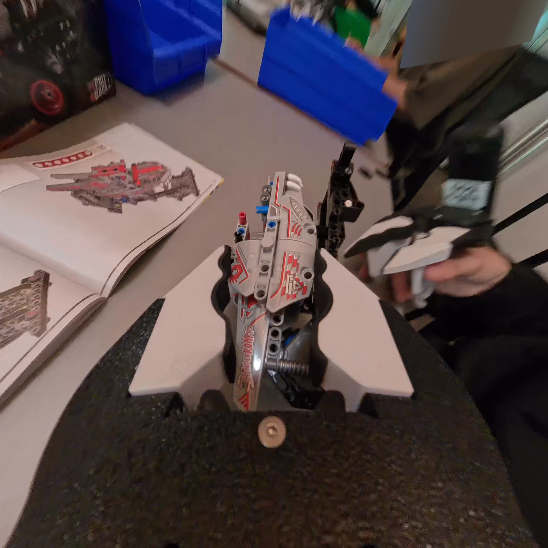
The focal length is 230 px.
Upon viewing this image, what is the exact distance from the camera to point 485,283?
0.836 feet

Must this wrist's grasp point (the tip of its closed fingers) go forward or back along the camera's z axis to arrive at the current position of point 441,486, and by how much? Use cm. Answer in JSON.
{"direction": "back", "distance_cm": 11.0}

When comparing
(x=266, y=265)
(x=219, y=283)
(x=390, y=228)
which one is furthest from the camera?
(x=390, y=228)

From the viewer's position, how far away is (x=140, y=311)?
176 millimetres

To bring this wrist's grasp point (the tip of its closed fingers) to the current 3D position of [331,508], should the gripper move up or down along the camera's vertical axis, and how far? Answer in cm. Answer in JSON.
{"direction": "down", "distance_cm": 5.5}

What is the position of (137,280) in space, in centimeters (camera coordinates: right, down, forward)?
(-11.1, 0.5, 18.7)

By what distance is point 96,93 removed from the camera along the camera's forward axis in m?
0.26

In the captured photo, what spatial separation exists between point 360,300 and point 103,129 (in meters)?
0.33

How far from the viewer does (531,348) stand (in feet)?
0.81

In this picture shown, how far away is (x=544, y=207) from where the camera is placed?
2.17 metres

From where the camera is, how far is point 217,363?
2.72 inches

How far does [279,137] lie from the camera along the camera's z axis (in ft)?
1.32

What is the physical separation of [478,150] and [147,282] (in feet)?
1.08

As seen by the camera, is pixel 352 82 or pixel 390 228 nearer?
pixel 390 228

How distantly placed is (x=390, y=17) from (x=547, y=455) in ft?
18.48

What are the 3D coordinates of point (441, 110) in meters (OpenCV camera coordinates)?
(0.545, -0.535, 0.750)

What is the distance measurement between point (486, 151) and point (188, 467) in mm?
319

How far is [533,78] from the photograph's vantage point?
2.569 feet

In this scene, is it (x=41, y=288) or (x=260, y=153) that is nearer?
(x=41, y=288)

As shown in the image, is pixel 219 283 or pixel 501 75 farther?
pixel 501 75

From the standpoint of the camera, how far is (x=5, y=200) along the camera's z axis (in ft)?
0.53

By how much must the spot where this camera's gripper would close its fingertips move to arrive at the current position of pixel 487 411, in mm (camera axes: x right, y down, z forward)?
(202, 145, 66)

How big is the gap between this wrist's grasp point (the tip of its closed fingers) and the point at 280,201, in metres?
0.03

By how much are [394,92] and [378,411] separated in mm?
1089

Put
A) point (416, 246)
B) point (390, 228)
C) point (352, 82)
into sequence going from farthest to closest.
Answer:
1. point (352, 82)
2. point (390, 228)
3. point (416, 246)

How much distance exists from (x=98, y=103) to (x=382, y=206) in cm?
43.8

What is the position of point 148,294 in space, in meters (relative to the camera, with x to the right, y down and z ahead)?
(-0.101, 0.016, 0.185)
